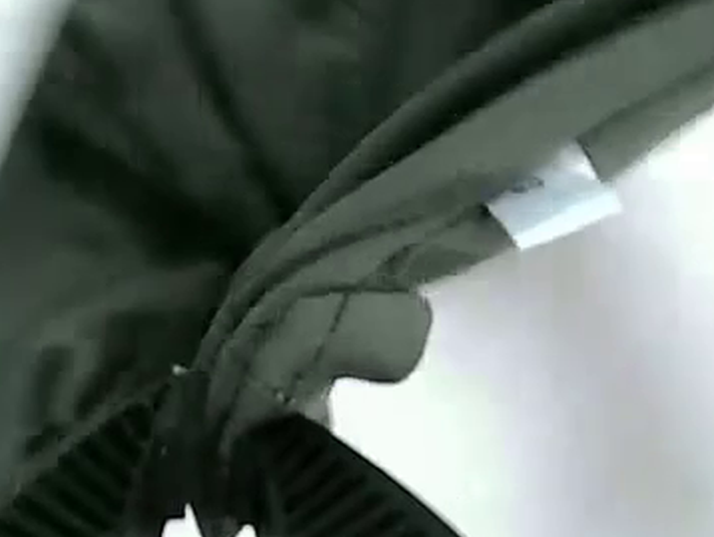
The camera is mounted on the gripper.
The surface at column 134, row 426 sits 11.6 cm from the camera.
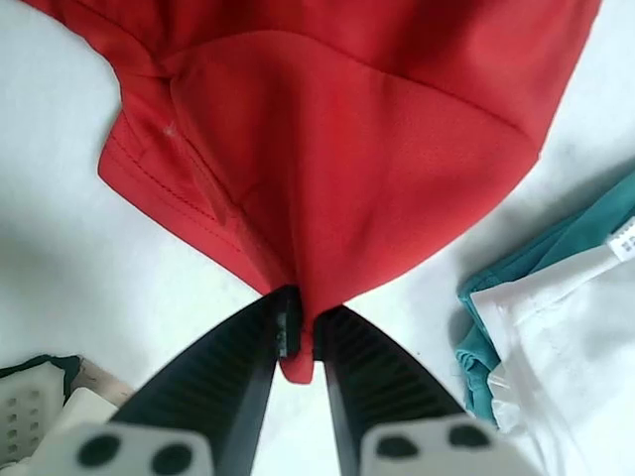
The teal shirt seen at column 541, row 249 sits 20.7 cm from the camera.
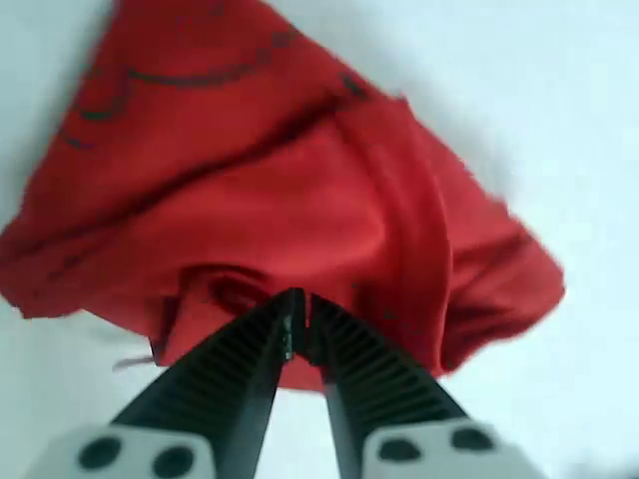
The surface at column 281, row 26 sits 14.0 cm from the camera.
